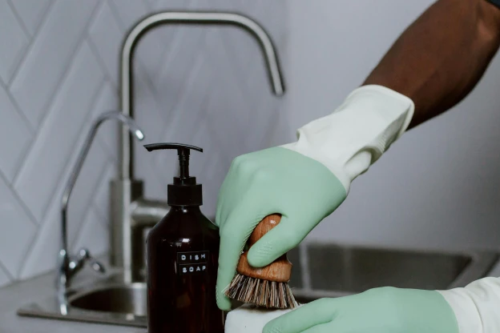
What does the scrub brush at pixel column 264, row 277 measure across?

2.1 inches

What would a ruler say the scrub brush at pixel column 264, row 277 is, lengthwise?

3.4 inches

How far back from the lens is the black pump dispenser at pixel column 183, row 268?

38.9 inches

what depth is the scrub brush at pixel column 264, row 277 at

38.2 inches

